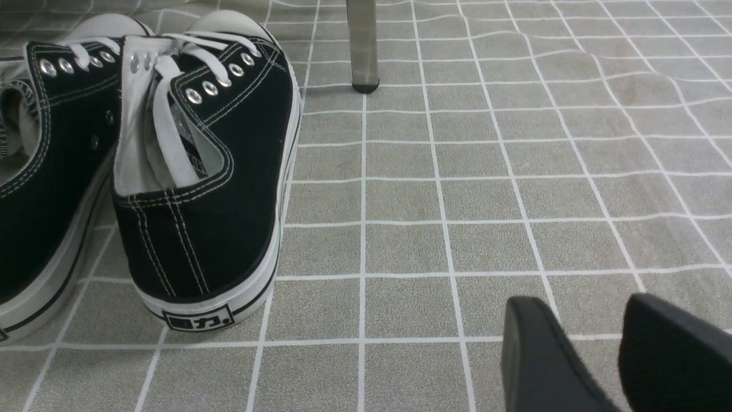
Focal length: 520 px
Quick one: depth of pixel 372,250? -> The camera is separated from pixel 372,250 by 323 mm.
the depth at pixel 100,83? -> The depth at pixel 100,83 is 303 mm.
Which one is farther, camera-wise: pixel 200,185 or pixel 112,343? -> Comparing how far pixel 200,185 and pixel 112,343 are from the camera, the farther is pixel 112,343.
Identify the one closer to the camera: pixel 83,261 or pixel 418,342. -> Comparing pixel 83,261 with pixel 418,342, the nearer to the camera is pixel 418,342.
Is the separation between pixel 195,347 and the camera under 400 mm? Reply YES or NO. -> YES
